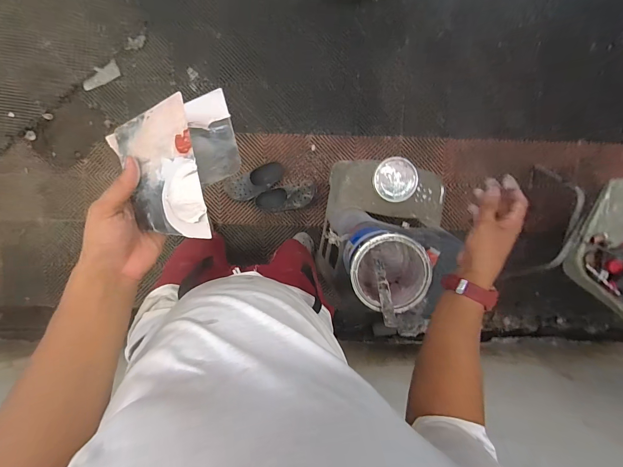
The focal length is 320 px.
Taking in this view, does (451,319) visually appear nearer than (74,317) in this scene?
No

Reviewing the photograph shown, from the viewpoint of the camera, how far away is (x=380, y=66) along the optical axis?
136.6 cm

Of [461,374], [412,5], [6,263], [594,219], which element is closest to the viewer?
[461,374]

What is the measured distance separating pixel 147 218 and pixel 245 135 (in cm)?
111.1

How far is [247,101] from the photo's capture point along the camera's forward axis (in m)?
1.387

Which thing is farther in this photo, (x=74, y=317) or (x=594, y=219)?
(x=594, y=219)

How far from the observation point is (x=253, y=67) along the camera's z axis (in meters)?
1.390

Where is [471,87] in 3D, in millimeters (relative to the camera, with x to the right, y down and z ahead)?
(670, -612, 1317)

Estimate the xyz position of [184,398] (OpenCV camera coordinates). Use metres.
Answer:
(-0.102, 0.132, 0.253)

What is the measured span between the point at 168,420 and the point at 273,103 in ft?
4.496

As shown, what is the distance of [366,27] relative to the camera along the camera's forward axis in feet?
4.370

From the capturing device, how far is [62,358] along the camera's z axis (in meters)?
0.319

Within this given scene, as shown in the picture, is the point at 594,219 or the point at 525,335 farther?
the point at 525,335

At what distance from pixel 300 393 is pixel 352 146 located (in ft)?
4.242

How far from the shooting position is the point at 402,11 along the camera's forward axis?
128.0cm

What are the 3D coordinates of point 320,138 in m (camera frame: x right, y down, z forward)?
(0.042, -0.427, 1.418)

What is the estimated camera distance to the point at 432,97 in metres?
1.376

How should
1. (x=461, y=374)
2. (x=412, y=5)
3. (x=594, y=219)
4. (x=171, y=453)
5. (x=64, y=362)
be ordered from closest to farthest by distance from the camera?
(x=171, y=453) < (x=64, y=362) < (x=461, y=374) < (x=594, y=219) < (x=412, y=5)

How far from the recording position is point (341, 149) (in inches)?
56.38

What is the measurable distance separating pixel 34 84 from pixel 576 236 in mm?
2244

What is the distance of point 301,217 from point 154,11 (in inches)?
42.08

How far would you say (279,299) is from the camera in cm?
41.4

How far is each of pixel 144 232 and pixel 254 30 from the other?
4.369 feet
